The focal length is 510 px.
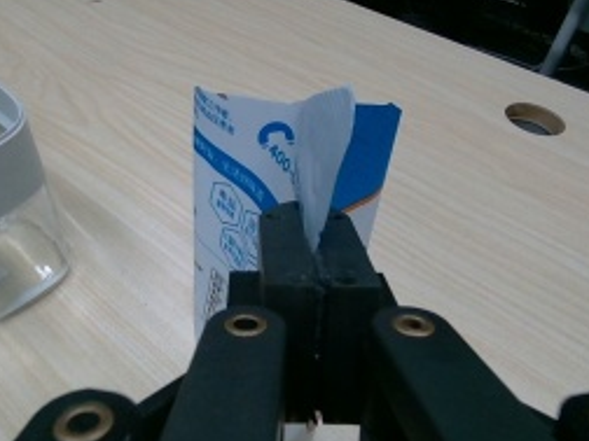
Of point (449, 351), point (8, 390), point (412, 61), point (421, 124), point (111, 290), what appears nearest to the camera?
point (449, 351)

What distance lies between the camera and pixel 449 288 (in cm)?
30.7

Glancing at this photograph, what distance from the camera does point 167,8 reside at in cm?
53.6

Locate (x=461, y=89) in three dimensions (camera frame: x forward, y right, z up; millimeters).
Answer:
(471, 151, 119)

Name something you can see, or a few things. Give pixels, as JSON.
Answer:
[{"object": "blue-and-white soft plastic pouch", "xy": [253, 199]}]

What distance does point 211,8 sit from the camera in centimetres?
54.3

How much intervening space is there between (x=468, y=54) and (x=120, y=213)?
38.8cm

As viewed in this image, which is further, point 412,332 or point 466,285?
point 466,285

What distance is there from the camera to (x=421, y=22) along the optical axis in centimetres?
187.8

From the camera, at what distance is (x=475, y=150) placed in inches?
16.06

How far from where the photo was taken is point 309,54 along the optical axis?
0.491 meters

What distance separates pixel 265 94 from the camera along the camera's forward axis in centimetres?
43.4

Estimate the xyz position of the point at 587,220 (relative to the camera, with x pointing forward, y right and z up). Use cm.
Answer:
(36.5, 20.1, 0.0)

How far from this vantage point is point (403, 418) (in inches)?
2.47

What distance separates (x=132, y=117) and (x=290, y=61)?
167 millimetres

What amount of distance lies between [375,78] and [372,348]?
0.430 metres

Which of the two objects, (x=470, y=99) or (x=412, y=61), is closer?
(x=470, y=99)

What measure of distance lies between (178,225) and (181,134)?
96 mm
